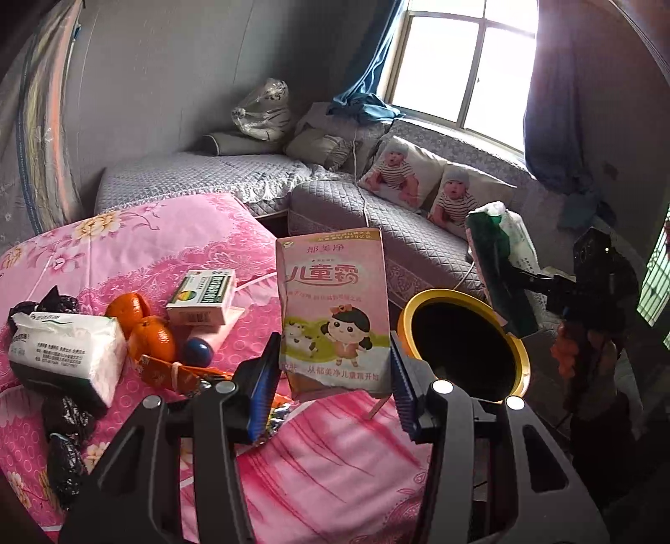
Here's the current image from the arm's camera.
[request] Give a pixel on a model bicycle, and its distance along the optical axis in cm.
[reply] Not in the image.
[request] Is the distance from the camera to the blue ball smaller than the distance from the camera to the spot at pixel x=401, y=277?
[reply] Yes.
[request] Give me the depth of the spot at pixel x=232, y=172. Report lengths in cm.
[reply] 117.9 centimeters.
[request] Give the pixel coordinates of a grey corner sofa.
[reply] x=377, y=209
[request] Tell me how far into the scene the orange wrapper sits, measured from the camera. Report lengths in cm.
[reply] 17.8 centimeters.
